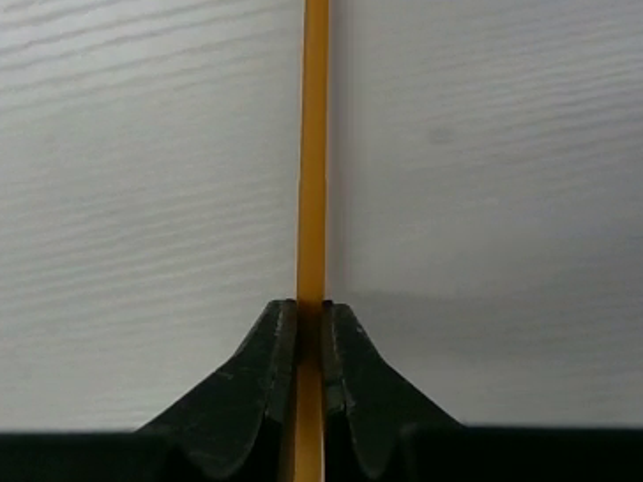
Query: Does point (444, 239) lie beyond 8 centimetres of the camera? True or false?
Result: True
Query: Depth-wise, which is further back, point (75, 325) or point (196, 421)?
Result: Point (75, 325)
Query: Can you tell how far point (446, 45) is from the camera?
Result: 15.1 centimetres
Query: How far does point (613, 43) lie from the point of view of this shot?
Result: 15.0 centimetres
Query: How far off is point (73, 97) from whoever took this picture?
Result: 15.7 centimetres
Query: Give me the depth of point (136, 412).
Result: 17.2 centimetres
